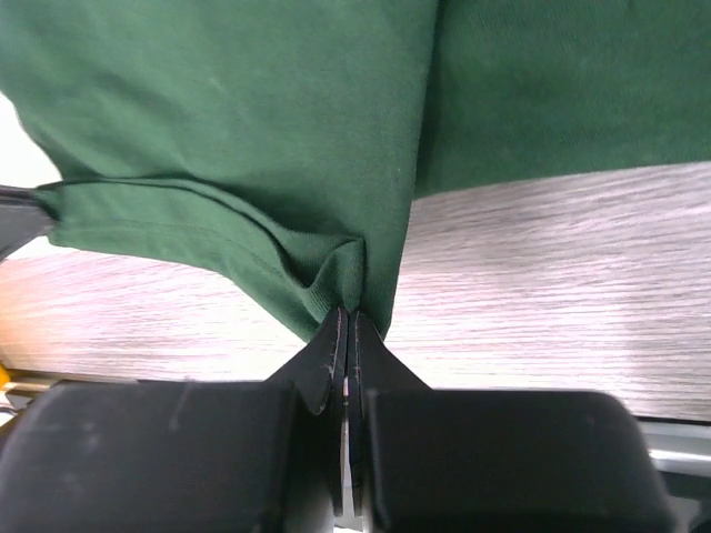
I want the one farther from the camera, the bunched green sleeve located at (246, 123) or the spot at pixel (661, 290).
bunched green sleeve located at (246, 123)
